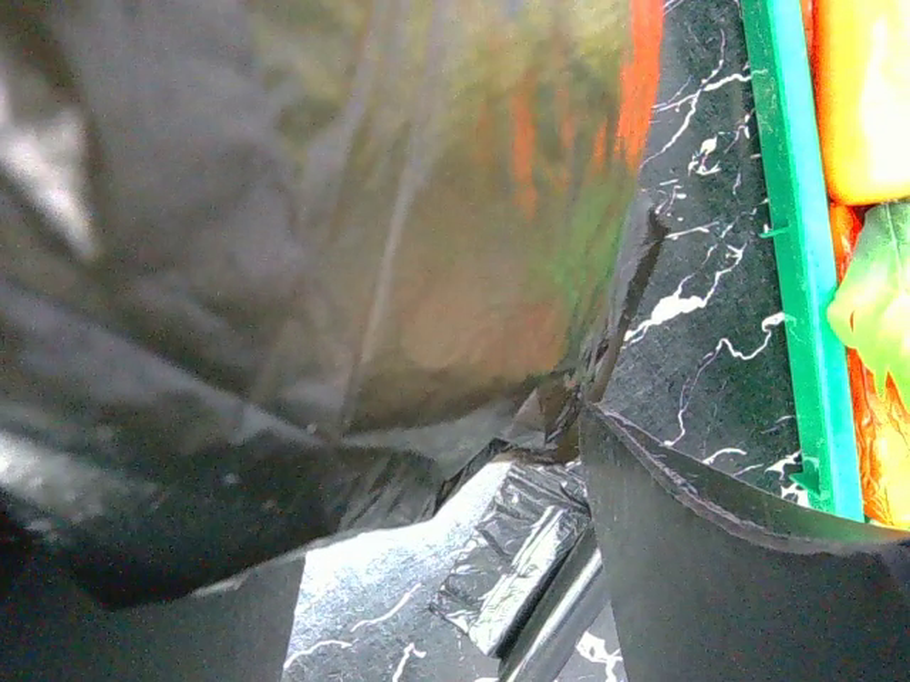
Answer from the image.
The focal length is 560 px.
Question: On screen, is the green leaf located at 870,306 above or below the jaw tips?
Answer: In the photo, the green leaf located at 870,306 is above the jaw tips.

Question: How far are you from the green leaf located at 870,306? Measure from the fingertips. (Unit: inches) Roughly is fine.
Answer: About 7 inches straight-line.

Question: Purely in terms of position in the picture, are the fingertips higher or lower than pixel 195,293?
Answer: In the picture, the fingertips appear lower than pixel 195,293.

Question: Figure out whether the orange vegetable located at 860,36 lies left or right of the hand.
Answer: My answer: right.

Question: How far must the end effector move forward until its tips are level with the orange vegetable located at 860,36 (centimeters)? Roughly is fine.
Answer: That'd be 14 centimeters.

